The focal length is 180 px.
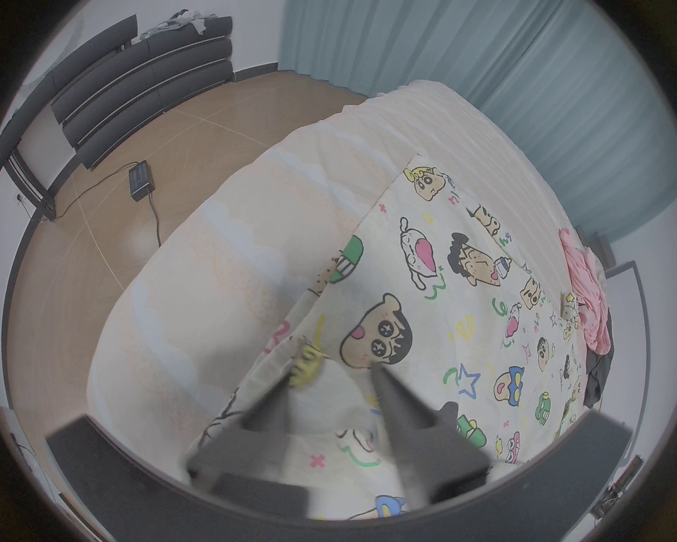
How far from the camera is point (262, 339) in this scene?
8.8 cm

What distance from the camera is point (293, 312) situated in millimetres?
96

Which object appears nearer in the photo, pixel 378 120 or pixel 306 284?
pixel 306 284

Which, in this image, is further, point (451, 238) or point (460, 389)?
point (451, 238)

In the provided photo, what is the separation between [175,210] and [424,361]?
80.7cm

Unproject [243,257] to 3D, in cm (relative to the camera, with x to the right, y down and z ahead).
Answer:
(-5.6, -0.8, 10.2)

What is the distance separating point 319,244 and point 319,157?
9.0cm

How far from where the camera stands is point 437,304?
0.118 metres

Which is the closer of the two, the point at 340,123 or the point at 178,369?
the point at 178,369

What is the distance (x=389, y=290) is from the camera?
0.374 ft

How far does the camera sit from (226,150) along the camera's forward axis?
646 mm

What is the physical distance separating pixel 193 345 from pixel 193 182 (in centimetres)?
78.8

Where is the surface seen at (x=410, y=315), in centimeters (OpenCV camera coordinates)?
(4.7, 2.9, 11.1)

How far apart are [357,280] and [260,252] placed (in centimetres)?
6.1

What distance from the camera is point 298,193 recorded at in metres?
0.127

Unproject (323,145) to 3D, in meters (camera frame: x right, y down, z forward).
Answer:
(-0.013, -0.122, 0.156)

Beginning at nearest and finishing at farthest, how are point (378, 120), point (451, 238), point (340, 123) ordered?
point (451, 238) < point (340, 123) < point (378, 120)

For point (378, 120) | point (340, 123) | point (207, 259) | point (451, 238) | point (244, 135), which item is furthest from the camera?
point (244, 135)

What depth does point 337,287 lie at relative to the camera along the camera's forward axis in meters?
0.105

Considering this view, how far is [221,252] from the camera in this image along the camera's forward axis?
0.100 m

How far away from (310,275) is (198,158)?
2.996 ft

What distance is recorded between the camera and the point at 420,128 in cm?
22.9

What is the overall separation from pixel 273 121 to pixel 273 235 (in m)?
1.072
